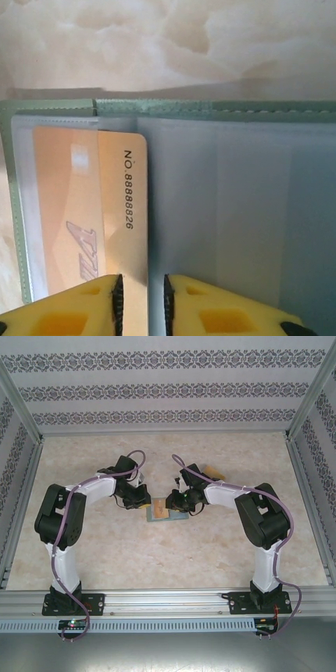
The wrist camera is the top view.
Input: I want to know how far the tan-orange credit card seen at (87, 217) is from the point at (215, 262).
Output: 5 centimetres.
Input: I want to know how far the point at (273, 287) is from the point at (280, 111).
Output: 4 centimetres.
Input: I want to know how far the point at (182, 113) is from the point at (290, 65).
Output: 3 centimetres.
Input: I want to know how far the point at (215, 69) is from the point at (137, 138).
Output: 3 centimetres.
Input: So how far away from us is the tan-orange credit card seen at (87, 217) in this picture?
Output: 10 centimetres.
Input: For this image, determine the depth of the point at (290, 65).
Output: 7 centimetres.
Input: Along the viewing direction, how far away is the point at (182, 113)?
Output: 8 centimetres.
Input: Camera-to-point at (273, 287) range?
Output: 7 centimetres.
